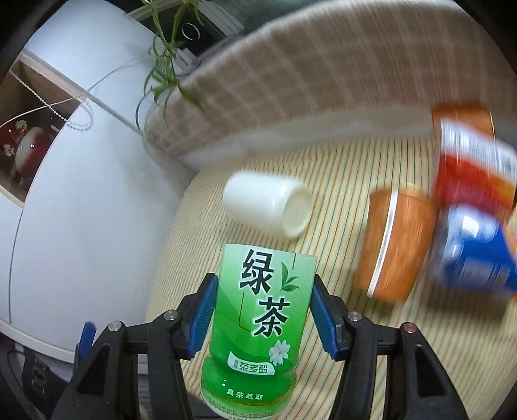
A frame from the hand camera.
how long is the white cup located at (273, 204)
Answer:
Roughly 11.4 cm at its longest.
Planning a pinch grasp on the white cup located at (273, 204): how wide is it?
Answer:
About 6.3 cm, judging by the image.
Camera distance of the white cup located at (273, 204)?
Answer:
20.3 cm or so.
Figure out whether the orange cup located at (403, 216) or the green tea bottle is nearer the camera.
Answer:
The green tea bottle is closer.
